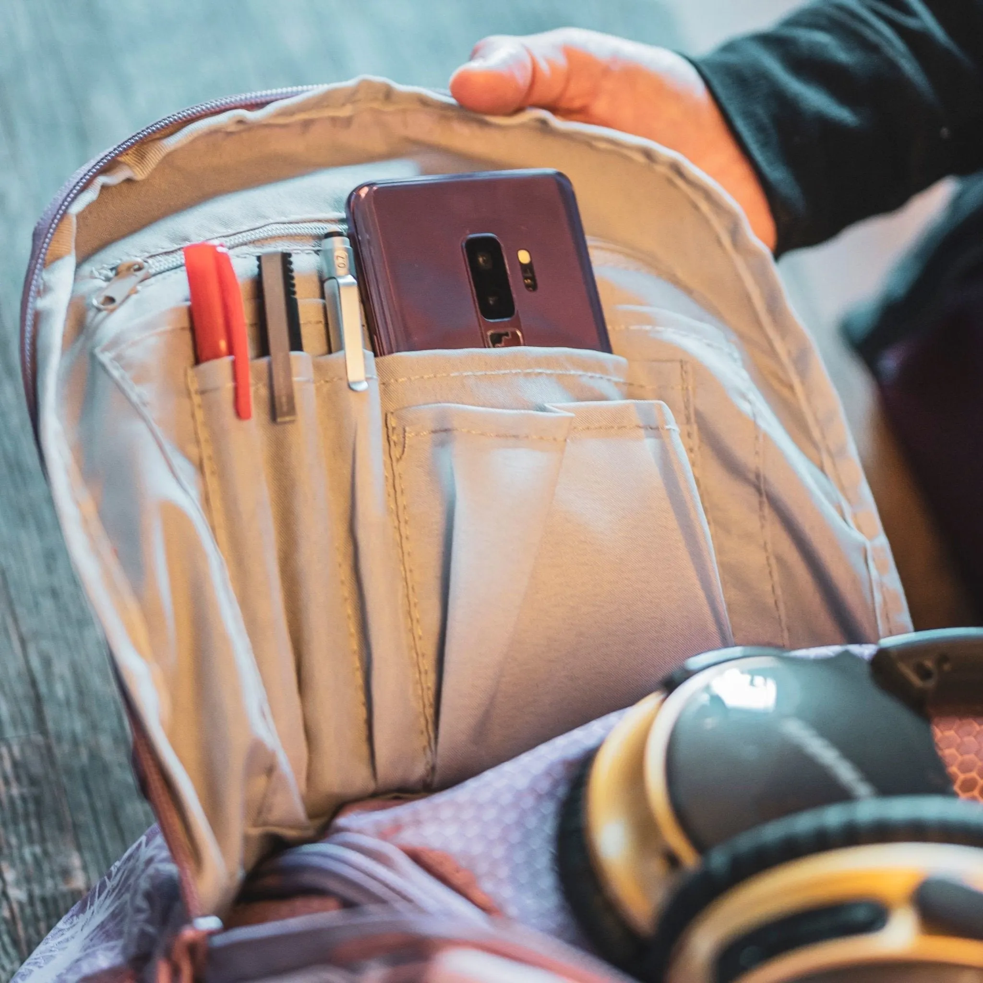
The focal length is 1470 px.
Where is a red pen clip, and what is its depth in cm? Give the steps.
Position in the image: (219, 316)
Edges: (199, 243), (245, 418)
Size in pixels = √((245 − 199)² + (418 − 243)²) = 181 px
Actual size ≈ 5.1 cm
Depth = focal length × actual size / size in pixels = 1470 × 5.1 / 181 = 41.4 cm
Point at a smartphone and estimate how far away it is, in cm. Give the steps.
Position in the image: (474, 262)
Edges: (352, 243), (594, 280)
Size in pixels = √((594 − 352)² + (280 − 243)²) = 245 px
Actual size ≈ 7.7 cm
Depth = focal length × actual size / size in pixels = 1470 × 7.7 / 245 = 46.2 cm
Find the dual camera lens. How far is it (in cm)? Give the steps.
Position in the image: (496, 276)
Edges: (483, 236), (508, 317)
Size in pixels = √((508 − 483)² + (317 − 236)²) = 85 px
Actual size ≈ 2.7 cm
Depth = focal length × actual size / size in pixels = 1470 × 2.7 / 85 = 46.7 cm
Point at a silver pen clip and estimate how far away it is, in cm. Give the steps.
Position in the image: (344, 309)
Edges: (332, 236), (358, 391)
Size in pixels = √((358 − 332)² + (391 − 236)²) = 157 px
Actual size ≈ 4.6 cm
Depth = focal length × actual size / size in pixels = 1470 × 4.6 / 157 = 43.1 cm
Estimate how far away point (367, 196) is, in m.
0.45
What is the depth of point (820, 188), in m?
0.56
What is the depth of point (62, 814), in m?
0.56
